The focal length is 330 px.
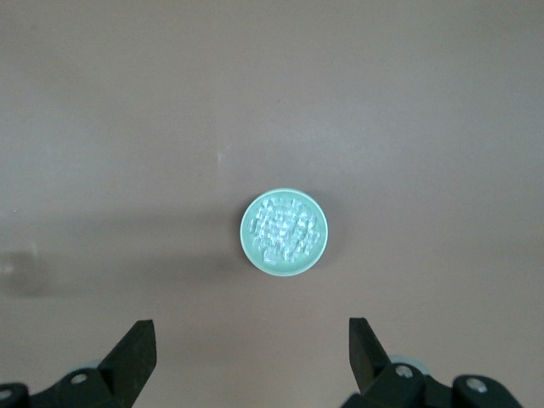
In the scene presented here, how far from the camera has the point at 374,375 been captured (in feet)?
0.371

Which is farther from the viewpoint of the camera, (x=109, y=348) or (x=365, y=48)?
(x=109, y=348)

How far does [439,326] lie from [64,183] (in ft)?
2.264

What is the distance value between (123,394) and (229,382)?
0.525 meters

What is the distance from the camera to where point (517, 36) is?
525 mm

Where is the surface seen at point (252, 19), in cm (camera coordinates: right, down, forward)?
(-3.5, -29.9, 52.4)

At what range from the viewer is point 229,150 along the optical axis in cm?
54.5

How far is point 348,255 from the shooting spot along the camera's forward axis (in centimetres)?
56.1

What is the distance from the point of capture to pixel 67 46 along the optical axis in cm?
52.9

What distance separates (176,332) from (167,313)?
0.125 feet

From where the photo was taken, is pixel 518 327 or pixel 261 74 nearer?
pixel 261 74

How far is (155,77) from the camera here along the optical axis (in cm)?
53.3

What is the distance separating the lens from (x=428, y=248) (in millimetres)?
559

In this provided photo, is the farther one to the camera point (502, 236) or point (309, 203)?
point (502, 236)

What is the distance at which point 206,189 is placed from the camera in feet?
1.808

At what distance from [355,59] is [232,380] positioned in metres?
0.587

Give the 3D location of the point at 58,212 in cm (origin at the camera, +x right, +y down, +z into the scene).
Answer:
(-36.7, 1.3, 55.5)
